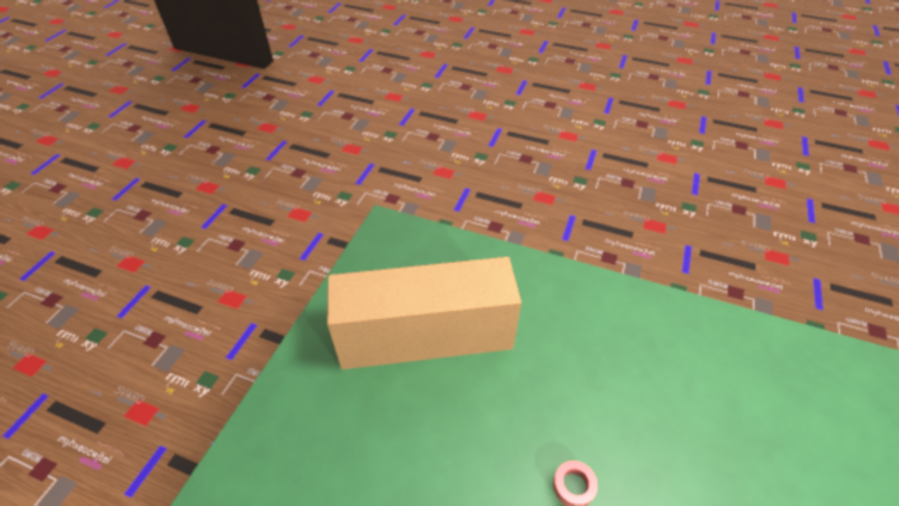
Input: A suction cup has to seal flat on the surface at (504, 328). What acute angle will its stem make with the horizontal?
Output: approximately 0°
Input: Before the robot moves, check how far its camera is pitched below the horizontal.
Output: approximately 49°
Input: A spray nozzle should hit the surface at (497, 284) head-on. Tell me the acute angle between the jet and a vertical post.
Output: approximately 0°
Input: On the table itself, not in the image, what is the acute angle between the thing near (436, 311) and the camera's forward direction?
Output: approximately 82°
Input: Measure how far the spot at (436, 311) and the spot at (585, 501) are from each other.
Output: approximately 0.290 m
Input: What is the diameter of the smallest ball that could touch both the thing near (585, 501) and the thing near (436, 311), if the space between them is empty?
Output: approximately 0.179 m
